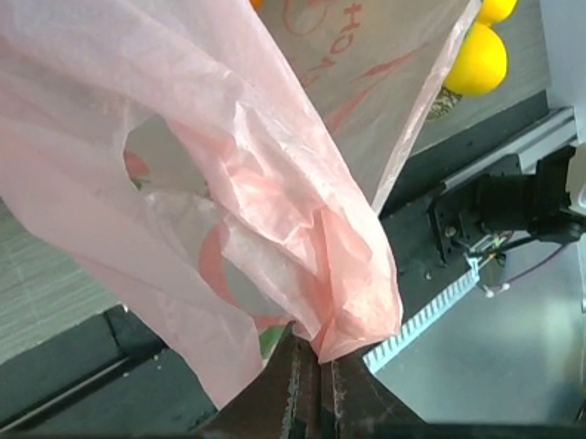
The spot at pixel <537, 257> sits 76.5 centimeters from the camera.
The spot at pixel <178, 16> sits 12.4 centimeters from the camera.
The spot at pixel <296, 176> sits 11.6 centimeters from the camera.
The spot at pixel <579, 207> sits 52.5 centimeters from the camera.
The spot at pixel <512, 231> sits 62.5 centimeters from the camera.
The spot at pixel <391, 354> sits 54.6 centimeters from the camera.
